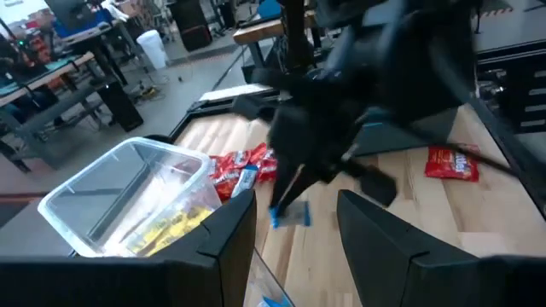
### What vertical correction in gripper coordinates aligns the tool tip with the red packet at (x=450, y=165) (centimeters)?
Move 10.6 cm down.

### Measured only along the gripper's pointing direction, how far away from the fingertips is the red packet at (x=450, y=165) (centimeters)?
The red packet at (x=450, y=165) is 30.6 cm ahead.

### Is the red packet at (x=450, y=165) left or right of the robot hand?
For the red packet at (x=450, y=165), it's right.

